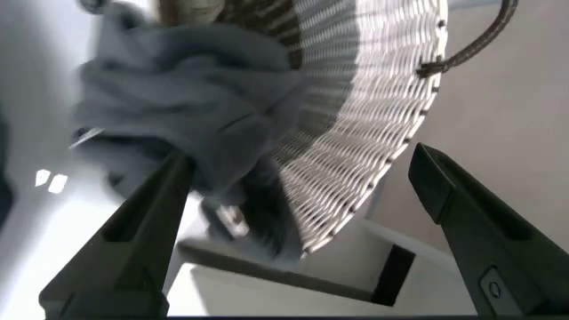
Query: From the camera, how far is pixel (442,272)?
Result: It's about 908 millimeters away.
Query: Camera distance of pixel (87,194)?
Result: I'd estimate 562 millimeters.
Query: What's the range from the camera to pixel (335,181)?
Result: Looks like 331 millimeters.
Query: At what distance from the camera does pixel (438,294) appear?
Result: 901 millimeters from the camera.
Query: Is it the case that pixel (321,199) lies farther from the camera than pixel (564,26)? Write 1 for yes and 0 for no.
Result: 0
